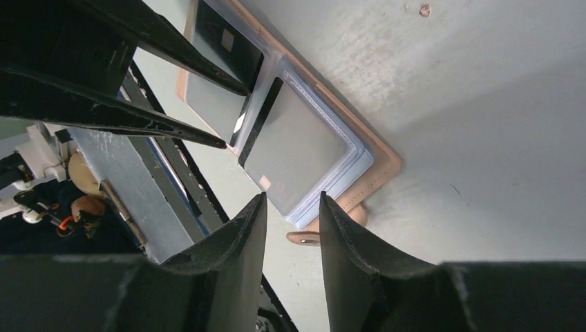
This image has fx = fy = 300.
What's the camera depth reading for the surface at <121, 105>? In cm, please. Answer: Around 13.9 cm.
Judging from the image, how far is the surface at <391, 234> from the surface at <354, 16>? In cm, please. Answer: Around 11.4 cm.
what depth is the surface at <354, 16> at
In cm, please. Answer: Around 12.4 cm.
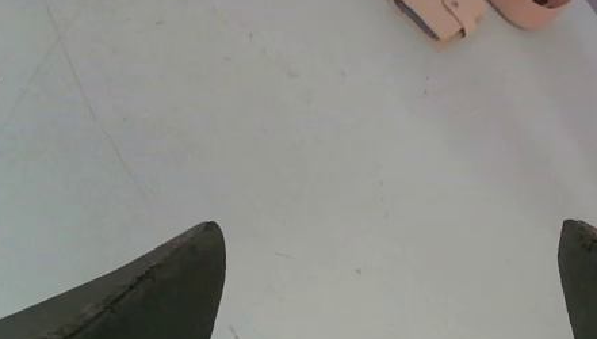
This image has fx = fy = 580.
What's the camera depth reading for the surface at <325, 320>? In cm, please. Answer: Around 41.7 cm.
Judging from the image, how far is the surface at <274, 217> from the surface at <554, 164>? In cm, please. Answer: Around 31.1 cm.
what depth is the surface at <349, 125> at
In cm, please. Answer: Around 51.5 cm.
